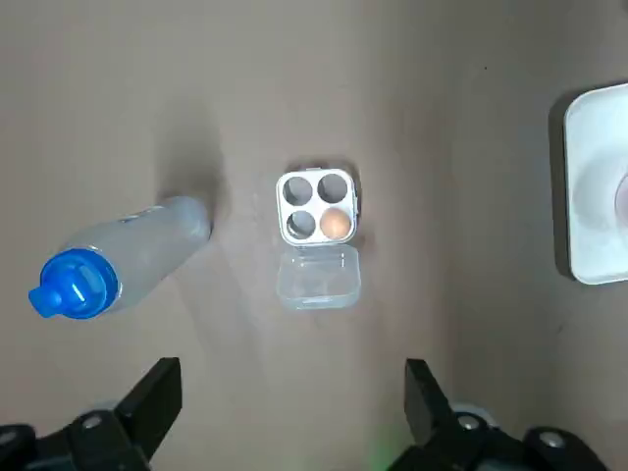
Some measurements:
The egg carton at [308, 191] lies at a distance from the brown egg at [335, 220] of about 6cm.
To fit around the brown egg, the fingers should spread 4cm.
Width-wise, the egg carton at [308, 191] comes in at 11cm.
